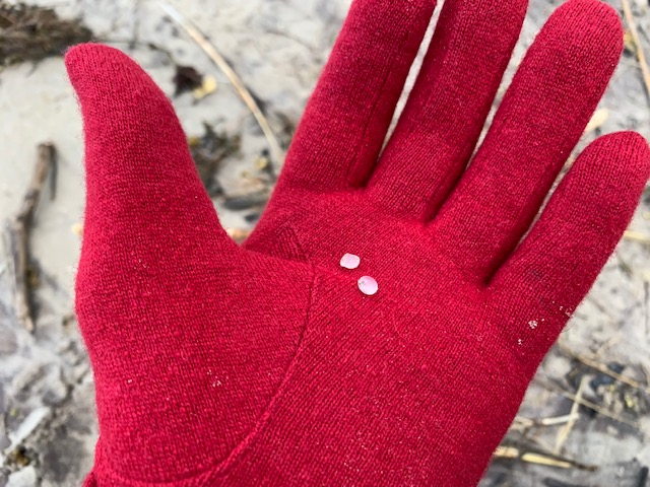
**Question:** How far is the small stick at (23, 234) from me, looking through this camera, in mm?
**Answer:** 430 millimetres

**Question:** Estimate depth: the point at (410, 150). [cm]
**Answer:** 38.3 centimetres

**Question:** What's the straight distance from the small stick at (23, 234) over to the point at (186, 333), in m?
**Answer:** 0.142 metres

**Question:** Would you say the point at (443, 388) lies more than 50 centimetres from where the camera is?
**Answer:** no

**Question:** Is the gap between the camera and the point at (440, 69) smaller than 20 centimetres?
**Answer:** no

